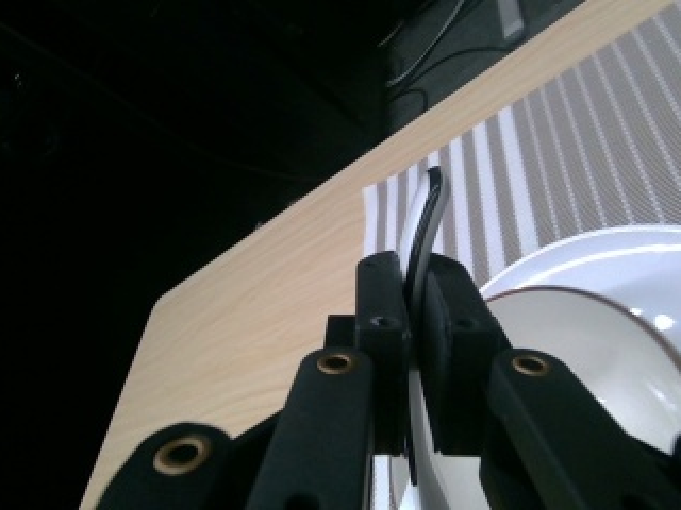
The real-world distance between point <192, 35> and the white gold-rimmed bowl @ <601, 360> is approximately 1464 millimetres.
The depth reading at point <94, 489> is 607 millimetres.
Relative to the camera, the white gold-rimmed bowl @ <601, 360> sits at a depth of 161 millimetres.
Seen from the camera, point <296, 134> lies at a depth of 1564 millimetres.
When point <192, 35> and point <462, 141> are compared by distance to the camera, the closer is point <462, 141>.
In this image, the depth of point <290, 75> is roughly 1461 millimetres.
